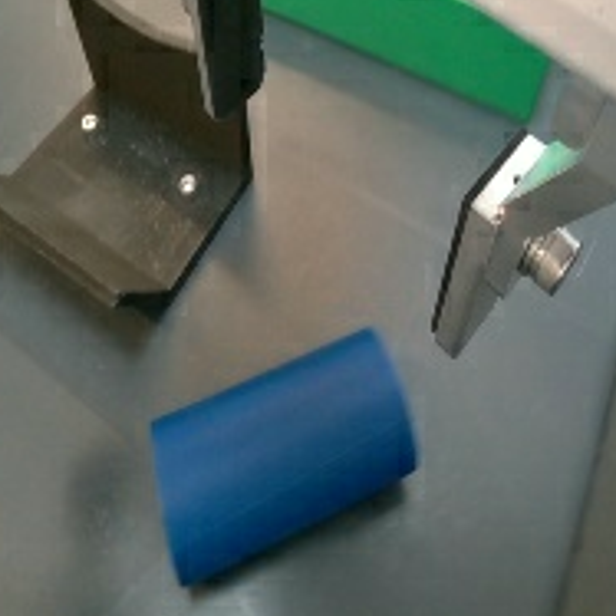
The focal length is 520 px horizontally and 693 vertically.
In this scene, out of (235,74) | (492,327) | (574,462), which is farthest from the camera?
(492,327)

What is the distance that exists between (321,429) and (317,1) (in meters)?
0.24

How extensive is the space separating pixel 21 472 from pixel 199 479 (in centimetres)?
9.6

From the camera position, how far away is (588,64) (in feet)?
0.21

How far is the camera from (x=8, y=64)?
0.35 metres

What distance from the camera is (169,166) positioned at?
29.8 centimetres

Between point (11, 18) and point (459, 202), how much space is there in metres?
0.33

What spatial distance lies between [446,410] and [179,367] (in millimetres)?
129

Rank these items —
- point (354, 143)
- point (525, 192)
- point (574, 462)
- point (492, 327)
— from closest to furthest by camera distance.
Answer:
point (525, 192), point (574, 462), point (492, 327), point (354, 143)

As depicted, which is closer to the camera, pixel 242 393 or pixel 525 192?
pixel 525 192

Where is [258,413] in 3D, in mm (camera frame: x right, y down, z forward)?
(-20, 31, 205)

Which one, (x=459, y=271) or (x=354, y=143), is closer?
(x=459, y=271)

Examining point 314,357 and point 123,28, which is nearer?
point 314,357

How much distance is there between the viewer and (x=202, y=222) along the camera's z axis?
28.1cm

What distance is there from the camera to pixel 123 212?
284mm

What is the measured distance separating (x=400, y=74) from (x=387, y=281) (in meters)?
0.13

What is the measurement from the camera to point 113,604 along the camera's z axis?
0.21 meters

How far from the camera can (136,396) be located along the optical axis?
24.6 centimetres

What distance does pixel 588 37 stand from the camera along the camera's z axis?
2.46 inches

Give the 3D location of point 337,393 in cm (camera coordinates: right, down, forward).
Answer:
(1.2, 2.6, 20.8)

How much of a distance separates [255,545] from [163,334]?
10.0 centimetres

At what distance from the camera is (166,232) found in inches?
10.95

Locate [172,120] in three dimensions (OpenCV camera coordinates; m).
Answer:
(-0.079, -0.083, 0.300)
